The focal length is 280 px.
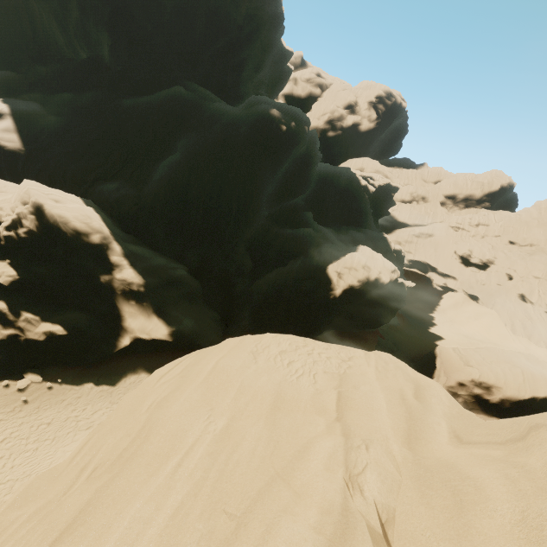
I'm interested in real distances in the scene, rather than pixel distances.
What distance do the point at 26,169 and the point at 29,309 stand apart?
18747 millimetres

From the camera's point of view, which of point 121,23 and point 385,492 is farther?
point 121,23

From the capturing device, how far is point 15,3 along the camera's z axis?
108ft

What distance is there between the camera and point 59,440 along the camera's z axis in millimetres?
15866

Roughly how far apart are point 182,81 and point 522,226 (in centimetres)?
6645

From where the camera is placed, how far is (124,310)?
23022 mm

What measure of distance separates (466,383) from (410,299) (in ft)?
102

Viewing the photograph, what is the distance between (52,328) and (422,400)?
23156mm

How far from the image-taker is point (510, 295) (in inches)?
1858

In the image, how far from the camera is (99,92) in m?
35.4

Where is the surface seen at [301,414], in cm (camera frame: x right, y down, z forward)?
(68, 344, 673)

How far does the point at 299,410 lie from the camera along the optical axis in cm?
693

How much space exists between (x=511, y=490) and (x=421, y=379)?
4.98 m

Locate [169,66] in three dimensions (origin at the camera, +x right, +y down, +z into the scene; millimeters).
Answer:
(-13834, -27674, 37064)

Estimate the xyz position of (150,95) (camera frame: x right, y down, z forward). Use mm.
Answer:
(-15678, -22747, 35481)

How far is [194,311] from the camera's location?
27027 millimetres

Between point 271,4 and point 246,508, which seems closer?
point 246,508

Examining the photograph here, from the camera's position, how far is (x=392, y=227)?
7757 centimetres

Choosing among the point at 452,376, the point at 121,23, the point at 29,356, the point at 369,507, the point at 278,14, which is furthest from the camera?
the point at 278,14

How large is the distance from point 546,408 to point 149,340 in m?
34.2

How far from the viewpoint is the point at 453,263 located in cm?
5857

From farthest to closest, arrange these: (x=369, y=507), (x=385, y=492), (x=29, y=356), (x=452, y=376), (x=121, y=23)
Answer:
1. (x=121, y=23)
2. (x=452, y=376)
3. (x=29, y=356)
4. (x=385, y=492)
5. (x=369, y=507)

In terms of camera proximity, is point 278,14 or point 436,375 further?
point 278,14
